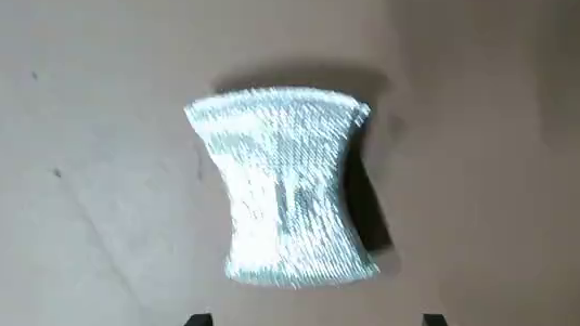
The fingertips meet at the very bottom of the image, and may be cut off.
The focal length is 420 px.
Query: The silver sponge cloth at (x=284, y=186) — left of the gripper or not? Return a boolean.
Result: True
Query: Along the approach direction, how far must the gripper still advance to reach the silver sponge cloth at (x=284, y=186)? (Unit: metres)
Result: 0.086
